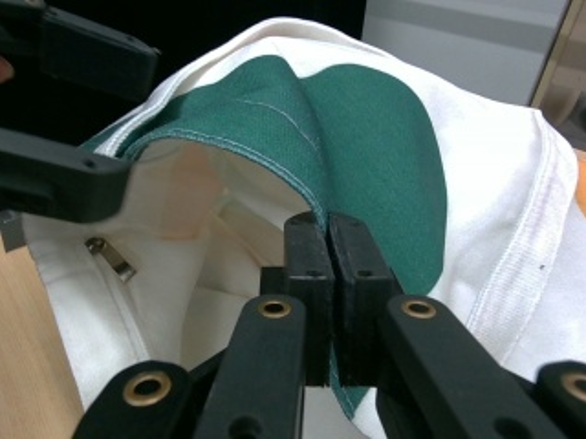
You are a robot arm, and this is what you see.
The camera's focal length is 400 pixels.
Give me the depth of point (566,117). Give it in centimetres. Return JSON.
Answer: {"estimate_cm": 174.4}
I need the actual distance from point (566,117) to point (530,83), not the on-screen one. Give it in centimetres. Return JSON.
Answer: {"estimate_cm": 59.7}
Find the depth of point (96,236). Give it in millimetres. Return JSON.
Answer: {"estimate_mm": 184}
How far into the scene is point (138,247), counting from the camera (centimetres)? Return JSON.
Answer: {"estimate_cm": 19.7}
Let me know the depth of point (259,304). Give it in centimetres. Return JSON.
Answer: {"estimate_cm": 7.1}
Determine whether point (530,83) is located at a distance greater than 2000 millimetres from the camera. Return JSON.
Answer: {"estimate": false}
